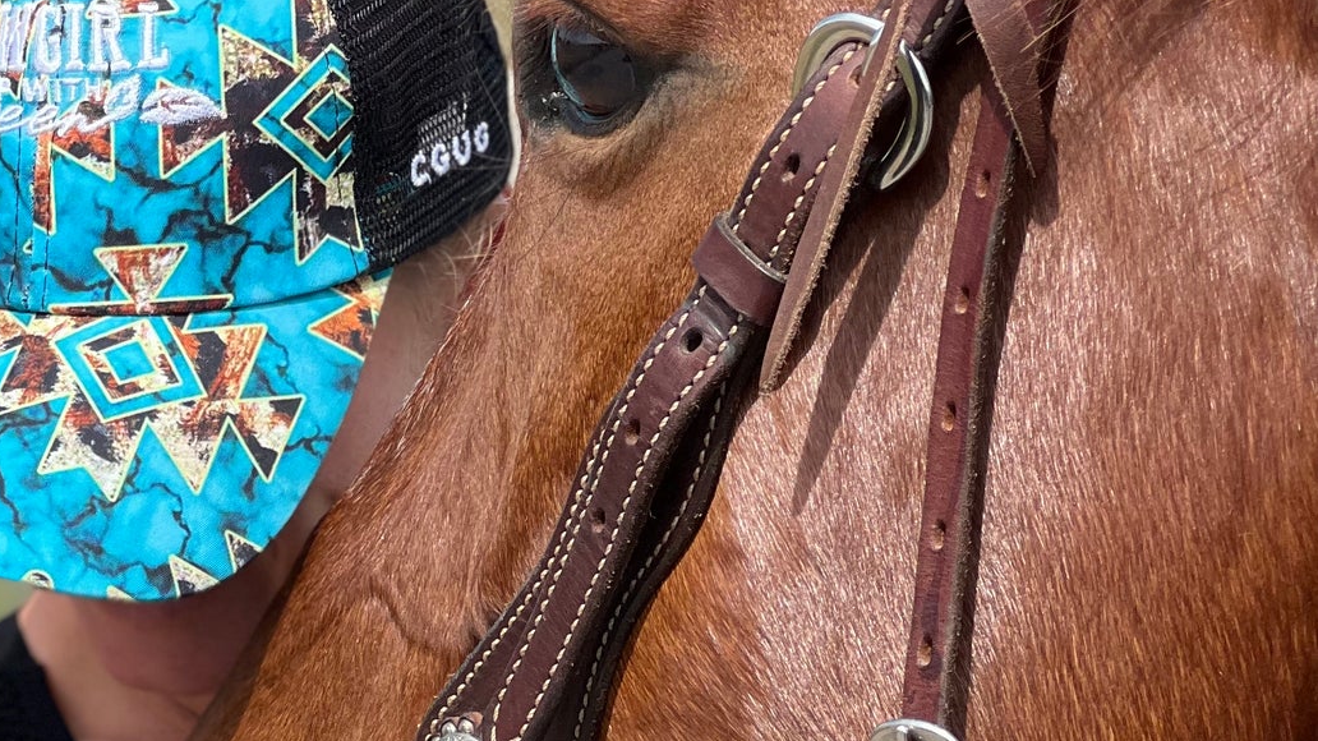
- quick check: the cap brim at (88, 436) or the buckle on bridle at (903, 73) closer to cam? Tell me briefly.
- Looks like the buckle on bridle.
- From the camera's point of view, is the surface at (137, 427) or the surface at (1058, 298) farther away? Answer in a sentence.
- The surface at (137, 427), it's more distant.
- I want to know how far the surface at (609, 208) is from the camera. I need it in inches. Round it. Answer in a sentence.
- That's 43 inches.
